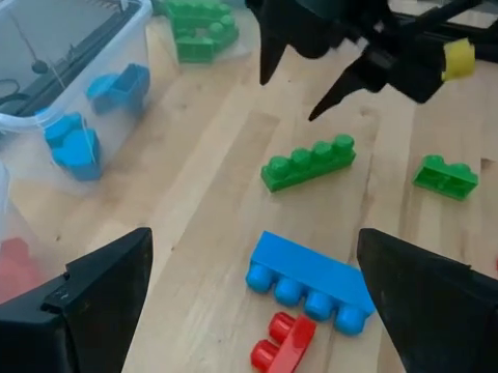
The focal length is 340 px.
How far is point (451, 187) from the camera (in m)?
0.426
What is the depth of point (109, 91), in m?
0.410
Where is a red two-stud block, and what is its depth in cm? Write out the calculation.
Position in the image: (274, 359)
Opposite edges: (271, 336), (302, 356)
Apparent size = sqrt((302 - 271)^2 + (356 - 336)^2) = 37 px
True size: about 3.5 cm
Distance = focal length * true size / apparent size = 340 * 3.5 / 37 = 32.2 cm
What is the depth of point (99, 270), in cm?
7.6
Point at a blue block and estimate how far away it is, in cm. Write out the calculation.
Position in the image: (311, 276)
Opposite edges: (252, 256), (372, 311)
Apparent size = sqrt((372 - 252)^2 + (311 - 256)^2) = 132 px
True size: about 12.7 cm
Distance = focal length * true size / apparent size = 340 * 12.7 / 132 = 32.7 cm
